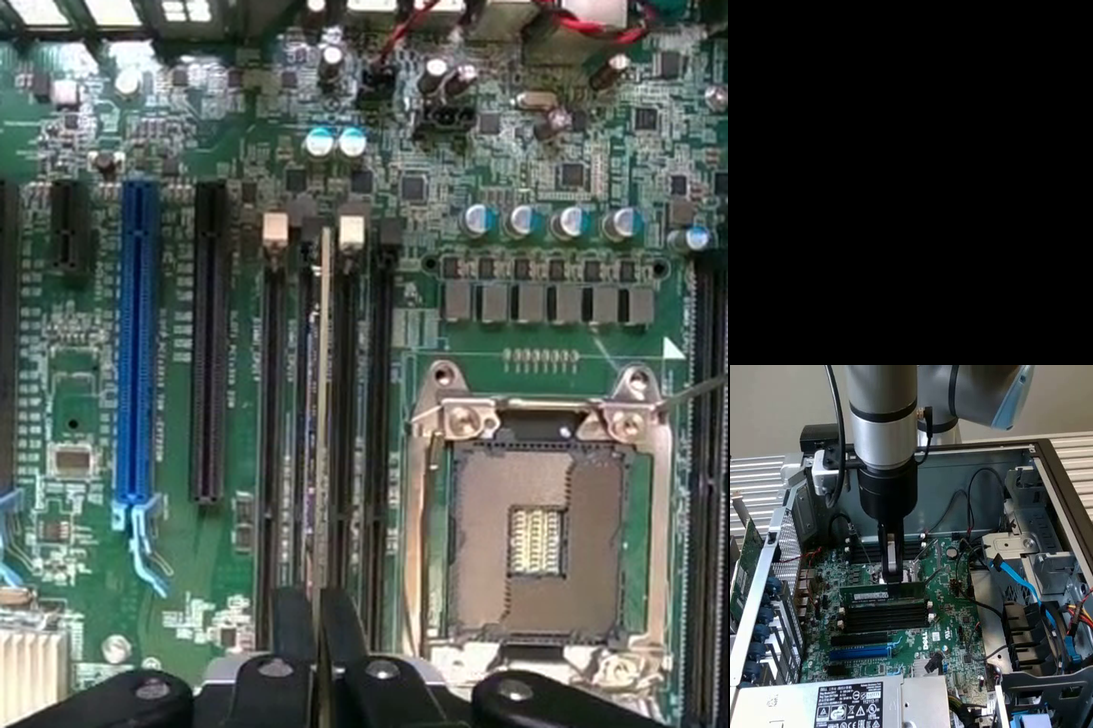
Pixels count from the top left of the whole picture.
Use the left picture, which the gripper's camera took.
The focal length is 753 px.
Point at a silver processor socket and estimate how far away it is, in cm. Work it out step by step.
Location: (540, 540)
Edges: (401, 531), (669, 540)
Size in the image = √((669 - 401)² + (540 - 531)²) = 268 px
True size ≈ 7.8 cm
Depth = focal length · true size / size in the image = 753 · 7.8 / 268 = 21.9 cm
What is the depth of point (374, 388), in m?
0.215
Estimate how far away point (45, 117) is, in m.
0.219
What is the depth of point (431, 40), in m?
0.216
